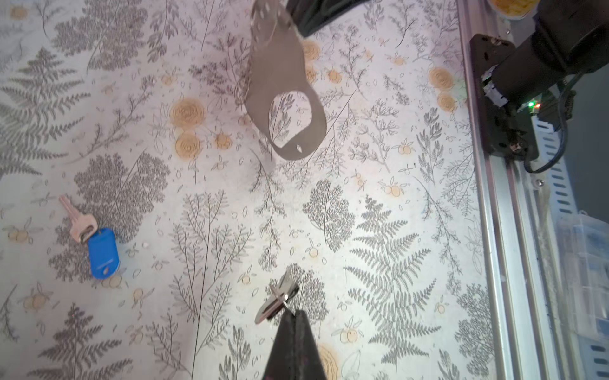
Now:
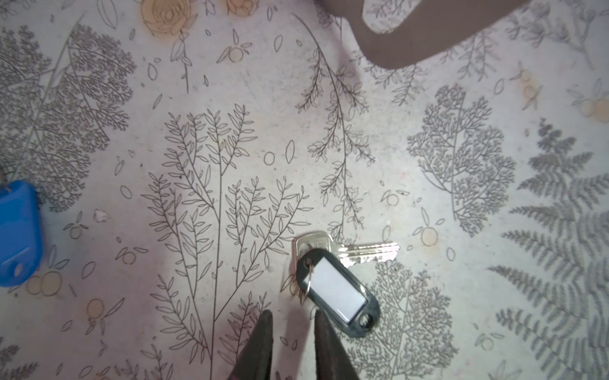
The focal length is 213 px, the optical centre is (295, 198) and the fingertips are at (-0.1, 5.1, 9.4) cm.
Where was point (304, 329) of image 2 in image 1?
[249, 302]
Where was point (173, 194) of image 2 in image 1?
[184, 233]
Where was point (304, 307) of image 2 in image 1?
[249, 289]
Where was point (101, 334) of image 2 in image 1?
[140, 308]
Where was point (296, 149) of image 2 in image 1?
[248, 210]
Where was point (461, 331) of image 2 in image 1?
[330, 300]
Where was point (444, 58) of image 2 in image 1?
[320, 168]
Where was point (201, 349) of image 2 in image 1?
[194, 314]
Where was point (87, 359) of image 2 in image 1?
[130, 322]
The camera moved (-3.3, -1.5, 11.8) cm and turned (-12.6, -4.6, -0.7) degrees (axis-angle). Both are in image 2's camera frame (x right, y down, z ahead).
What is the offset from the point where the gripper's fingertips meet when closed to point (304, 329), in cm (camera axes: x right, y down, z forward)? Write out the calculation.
In image 1: (249, 302)
Lens distortion: small
Corrected for the turn = (249, 302) rotated by (12.6, 4.6, 0.7) degrees = (269, 247)
Shift in y = 247 - 329 = -82 px
Pixels from centre = 247 - 198 = 49 px
Depth = (focal length * move down - pixels from centre * move ahead) / shift = (213 * (-1.5) - 49 * 11.8) / (-82) = (-319.5 - 578.2) / (-82) = -897.7 / (-82) = 10.9 cm
Right of the camera ≈ 0.5 cm
Down from the camera ≈ 6.2 cm
From the fingertips = (right, down, depth) - fingertips = (0.5, 6.2, 10.9) - (-0.1, 5.1, 9.4) = (0.6, 1.1, 1.5) cm
Would closing now pinch that exact spot? maybe
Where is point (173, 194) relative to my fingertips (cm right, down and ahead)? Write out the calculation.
In image 1: (184, 233)
Lens distortion: small
Corrected for the turn = (184, 233) rotated by (12.6, 4.6, 0.7) degrees = (206, 184)
Shift in x = 206 - 173 = 33 px
Pixels from centre = 206 - 295 = -89 px
Depth = (focal length * move right - pixels from centre * move ahead) / shift = (213 * (-3.3) - (-89) * 11.8) / 33 = (-702.9 - (-1050.2)) / 33 = 347.3 / 33 = 10.5 cm
Right of the camera = (x - centre x) * depth / focal length = (173 - 295) * 10.5 / 213 = -6.0 cm
Down from the camera = (y - centre y) * depth / focal length = (194 - 198) * 10.5 / 213 = -0.2 cm
From the fingertips = (right, down, depth) - fingertips = (-6.0, -0.2, 10.5) - (-0.1, 5.1, 9.4) = (-5.9, -5.3, 1.1) cm
Would closing now pinch that exact spot? no
